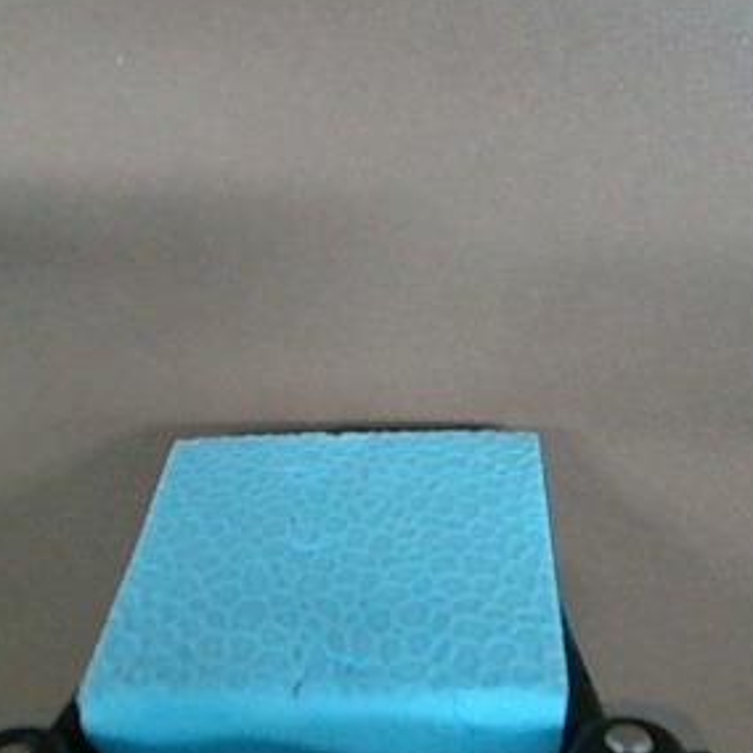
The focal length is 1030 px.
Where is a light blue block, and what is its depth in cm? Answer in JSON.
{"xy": [324, 688], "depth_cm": 11.6}
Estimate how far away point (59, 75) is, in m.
0.174
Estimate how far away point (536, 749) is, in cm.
11.6
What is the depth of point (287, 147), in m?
0.174
